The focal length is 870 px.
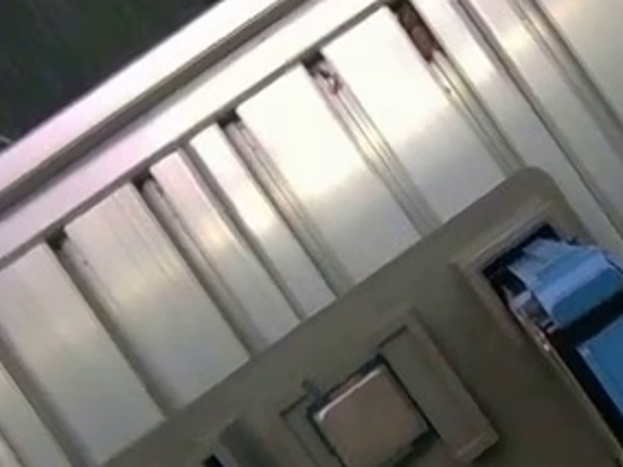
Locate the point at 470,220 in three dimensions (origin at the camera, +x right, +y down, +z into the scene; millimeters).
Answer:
(59, -5, 322)

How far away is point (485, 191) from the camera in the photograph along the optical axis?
328 mm

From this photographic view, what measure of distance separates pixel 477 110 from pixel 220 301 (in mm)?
123

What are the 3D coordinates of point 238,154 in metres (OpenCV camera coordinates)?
(-0.027, -0.031, 0.344)

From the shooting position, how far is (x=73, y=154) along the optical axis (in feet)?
1.158

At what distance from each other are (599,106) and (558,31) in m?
0.033

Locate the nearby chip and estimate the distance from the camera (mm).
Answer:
(374, 422), 319 mm

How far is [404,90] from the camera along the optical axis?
0.332 meters

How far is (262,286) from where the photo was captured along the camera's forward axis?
342mm

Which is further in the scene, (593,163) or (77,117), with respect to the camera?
(77,117)

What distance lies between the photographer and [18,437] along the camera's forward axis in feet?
1.174

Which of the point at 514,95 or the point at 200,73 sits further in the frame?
the point at 200,73

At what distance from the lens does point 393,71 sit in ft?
1.090

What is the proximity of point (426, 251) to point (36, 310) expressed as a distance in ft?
0.498

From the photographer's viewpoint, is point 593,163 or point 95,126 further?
point 95,126

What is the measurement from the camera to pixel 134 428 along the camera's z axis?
35.0 centimetres

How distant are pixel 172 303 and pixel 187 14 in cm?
92.9

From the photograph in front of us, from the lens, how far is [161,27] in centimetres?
121.6
